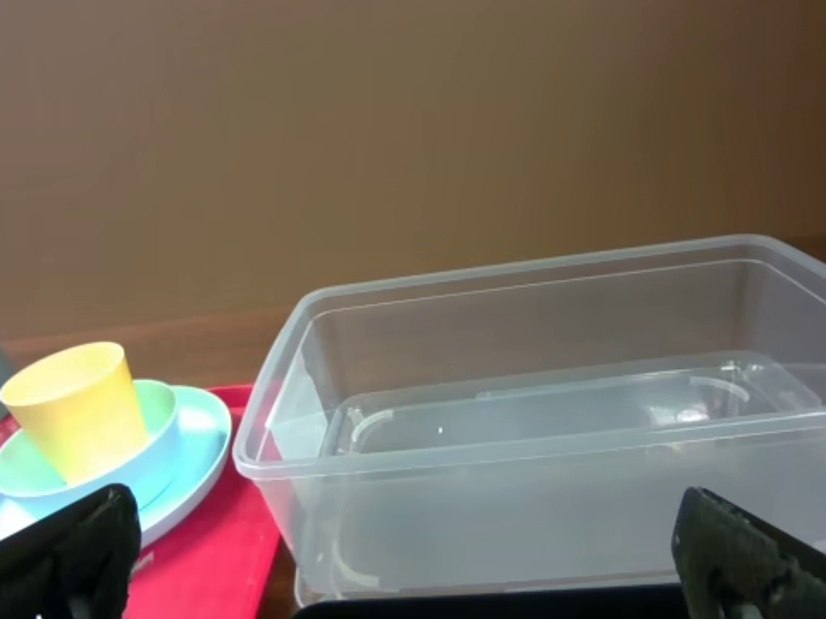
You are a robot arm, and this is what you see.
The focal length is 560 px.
Input: Which way, left or right, is the wrong direction to pan the camera to centre the yellow cup?
Output: Right.
Input: If the camera swivels sideways, in which direction, right or left, is the red tray at (198, 578) lost before it is ever centred?
Output: Right.
Input: If a curtain were drawn across the photo starting from the left edge, would the yellow cup be hidden before the centre is?
Output: Yes.
